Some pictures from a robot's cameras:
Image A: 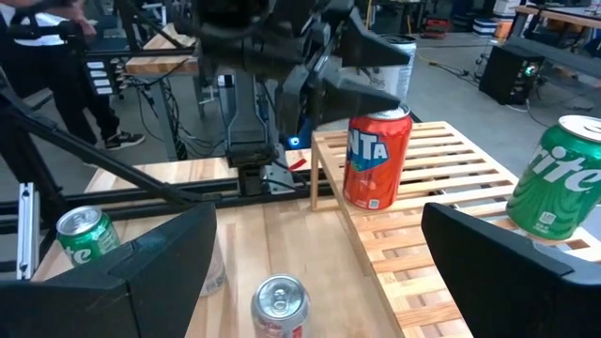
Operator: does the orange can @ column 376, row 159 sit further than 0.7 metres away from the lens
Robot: No.
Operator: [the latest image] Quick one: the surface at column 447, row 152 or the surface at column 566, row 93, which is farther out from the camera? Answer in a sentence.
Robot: Of the surface at column 566, row 93 and the surface at column 447, row 152, the one sitting further away is the surface at column 566, row 93.
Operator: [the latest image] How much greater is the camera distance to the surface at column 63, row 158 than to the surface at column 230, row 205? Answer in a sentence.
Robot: The range offset of the surface at column 63, row 158 beyond the surface at column 230, row 205 is 1.65 metres.
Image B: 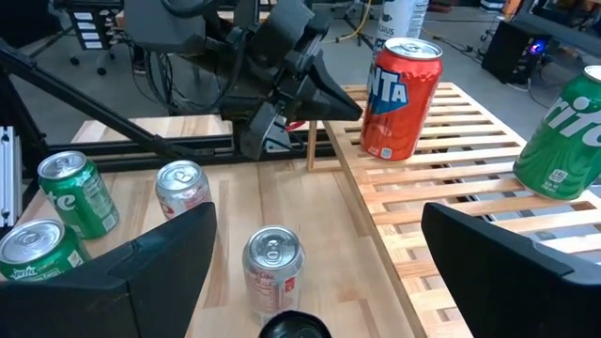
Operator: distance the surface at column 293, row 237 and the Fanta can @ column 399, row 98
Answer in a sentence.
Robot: Taking depth into account, the surface at column 293, row 237 and the Fanta can @ column 399, row 98 are 0.18 metres apart.
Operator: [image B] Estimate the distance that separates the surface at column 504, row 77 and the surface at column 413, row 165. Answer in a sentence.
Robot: The surface at column 413, row 165 lies at a distance from the surface at column 504, row 77 of about 3.39 metres.
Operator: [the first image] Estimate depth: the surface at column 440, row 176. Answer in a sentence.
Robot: Relative to the camera, the surface at column 440, row 176 sits at a depth of 0.43 metres.
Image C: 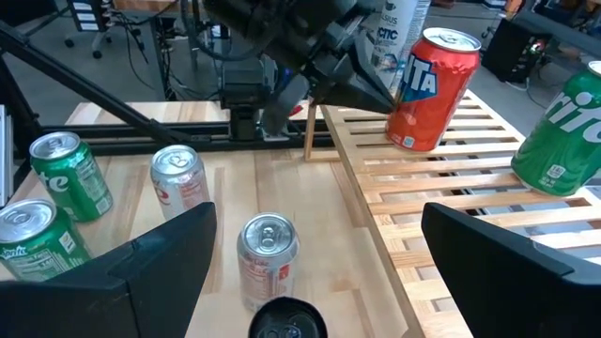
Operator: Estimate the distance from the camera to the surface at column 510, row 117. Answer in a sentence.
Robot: The distance between the lens and the surface at column 510, row 117 is 2.48 metres.
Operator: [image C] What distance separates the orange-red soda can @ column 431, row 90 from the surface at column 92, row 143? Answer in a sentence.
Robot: The Euclidean distance from the orange-red soda can @ column 431, row 90 to the surface at column 92, row 143 measures 0.57 metres.
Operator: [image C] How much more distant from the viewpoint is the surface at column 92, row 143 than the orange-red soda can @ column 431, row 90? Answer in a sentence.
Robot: The camera's distance to the surface at column 92, row 143 is greater than its distance to the orange-red soda can @ column 431, row 90 by 0.26 metres.
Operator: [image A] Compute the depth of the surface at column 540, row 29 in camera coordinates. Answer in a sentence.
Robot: The depth of the surface at column 540, row 29 is 3.17 metres.
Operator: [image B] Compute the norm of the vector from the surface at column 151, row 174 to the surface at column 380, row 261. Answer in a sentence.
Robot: The vector from the surface at column 151, row 174 to the surface at column 380, row 261 has a length of 0.42 metres.
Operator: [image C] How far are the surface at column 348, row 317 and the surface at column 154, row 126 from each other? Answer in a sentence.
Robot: The surface at column 348, row 317 and the surface at column 154, row 126 are 0.44 metres apart.
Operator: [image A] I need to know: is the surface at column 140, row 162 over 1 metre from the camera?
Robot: Yes.
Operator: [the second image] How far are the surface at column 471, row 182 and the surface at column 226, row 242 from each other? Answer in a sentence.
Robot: distance from the surface at column 471, row 182 to the surface at column 226, row 242 is roughly 0.34 metres
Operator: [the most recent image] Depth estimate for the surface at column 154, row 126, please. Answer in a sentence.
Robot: The distance between the camera and the surface at column 154, row 126 comes out to 0.53 metres.
